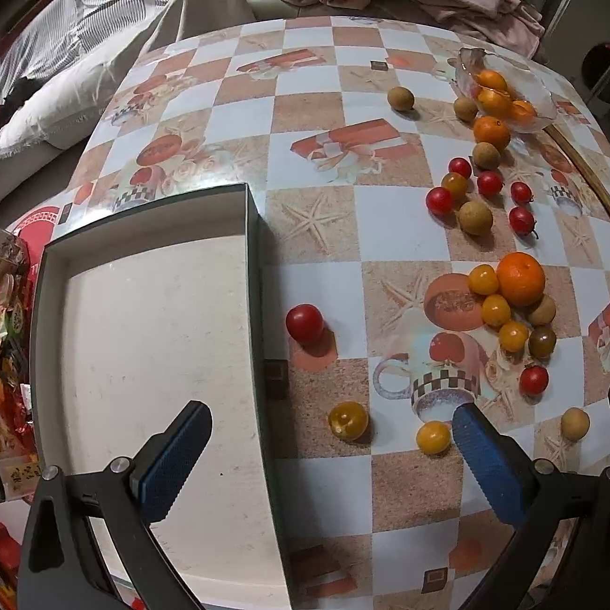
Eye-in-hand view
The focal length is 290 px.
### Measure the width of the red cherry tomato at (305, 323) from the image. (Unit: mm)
about 22 millimeters

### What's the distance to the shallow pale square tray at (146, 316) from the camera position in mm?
about 180 millimeters

